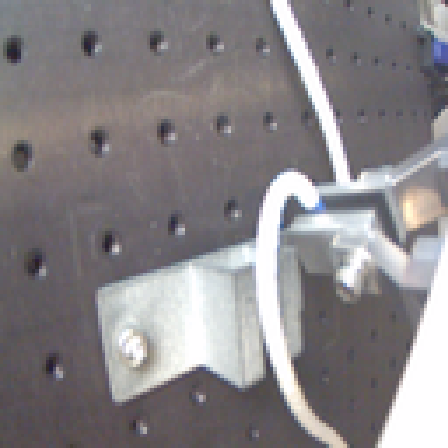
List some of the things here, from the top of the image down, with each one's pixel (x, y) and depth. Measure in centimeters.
white cable: [288, 26], 15.1 cm
silver metal bracket: [169, 323], 12.2 cm
metal screw: [134, 348], 11.0 cm

